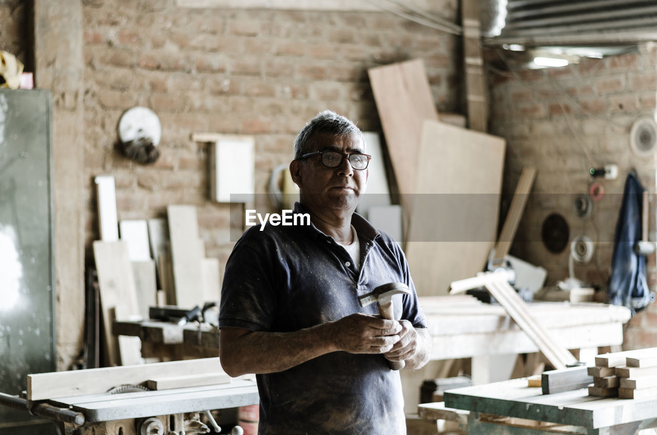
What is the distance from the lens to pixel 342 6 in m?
5.95

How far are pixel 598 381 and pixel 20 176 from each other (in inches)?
133

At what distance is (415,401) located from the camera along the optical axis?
5590 mm

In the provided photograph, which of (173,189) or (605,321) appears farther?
(173,189)

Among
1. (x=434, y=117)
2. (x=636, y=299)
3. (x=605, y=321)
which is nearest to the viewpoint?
(x=605, y=321)

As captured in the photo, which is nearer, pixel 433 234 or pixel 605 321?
pixel 605 321

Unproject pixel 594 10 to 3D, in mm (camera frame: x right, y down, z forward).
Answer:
(1786, -1393, 5285)

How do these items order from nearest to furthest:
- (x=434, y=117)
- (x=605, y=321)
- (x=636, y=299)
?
(x=605, y=321), (x=636, y=299), (x=434, y=117)

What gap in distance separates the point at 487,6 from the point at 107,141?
10.2ft

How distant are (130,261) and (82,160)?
72cm

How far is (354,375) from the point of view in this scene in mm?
2006

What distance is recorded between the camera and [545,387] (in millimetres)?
2721

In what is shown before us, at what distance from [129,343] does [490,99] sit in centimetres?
347

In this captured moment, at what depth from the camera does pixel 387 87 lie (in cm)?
596

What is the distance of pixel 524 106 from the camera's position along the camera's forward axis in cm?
618

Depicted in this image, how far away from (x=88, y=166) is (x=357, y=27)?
2291mm

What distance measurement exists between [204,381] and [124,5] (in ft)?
10.4

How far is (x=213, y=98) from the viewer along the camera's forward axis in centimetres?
556

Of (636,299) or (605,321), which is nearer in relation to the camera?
(605,321)

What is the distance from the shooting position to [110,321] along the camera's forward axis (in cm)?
495

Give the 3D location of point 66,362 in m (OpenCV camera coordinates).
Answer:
(-1.66, 0.92, 4.99)

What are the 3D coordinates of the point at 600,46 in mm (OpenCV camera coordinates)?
(1877, -1180, 5418)

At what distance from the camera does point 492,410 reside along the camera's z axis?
8.75 feet
